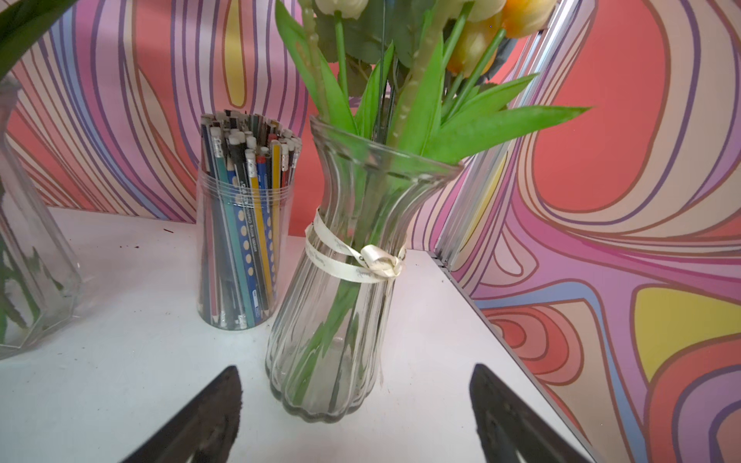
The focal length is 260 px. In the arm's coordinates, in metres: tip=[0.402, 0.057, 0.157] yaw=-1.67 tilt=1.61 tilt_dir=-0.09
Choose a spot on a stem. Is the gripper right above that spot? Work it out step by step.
Stem: pixel (338, 15)
Where the gripper would land: below the image
Offset right in the image ≈ -0.048 m
Offset up in the image ≈ 0.127 m
Image right, in the arm's axes = (cos(yaw), sin(yaw)) = (cos(-1.67), sin(-1.67)) = (-0.099, -0.995)
Image up, in the arm's axes = (-sin(yaw), cos(yaw)) = (0.995, -0.099)
Move = offset right × image right + offset up × image up = -0.048 × (-0.099, -0.995) + 0.127 × (0.995, -0.099) = (0.131, 0.035) m
New position = tip + move = (0.402, 0.057) + (0.131, 0.035) = (0.533, 0.092) m
Length of the move = √(0.131² + 0.035²) = 0.136 m
Lined up (within 0.02 m)? 0.136 ≥ 0.02, so no
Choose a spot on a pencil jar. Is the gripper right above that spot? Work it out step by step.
Pencil jar: pixel (243, 216)
Where the gripper would land: below the image
Offset right in the image ≈ -0.097 m
Offset up in the image ≈ 0.138 m
Image right, in the arm's axes = (cos(yaw), sin(yaw)) = (cos(-1.67), sin(-1.67)) = (-0.099, -0.995)
Image up, in the arm's axes = (-sin(yaw), cos(yaw)) = (0.995, -0.099)
Move = offset right × image right + offset up × image up = -0.097 × (-0.099, -0.995) + 0.138 × (0.995, -0.099) = (0.147, 0.083) m
New position = tip + move = (0.402, 0.057) + (0.147, 0.083) = (0.549, 0.140) m
Length of the move = √(0.147² + 0.083²) = 0.169 m
Lined up (within 0.02 m)? 0.169 ≥ 0.02, so no
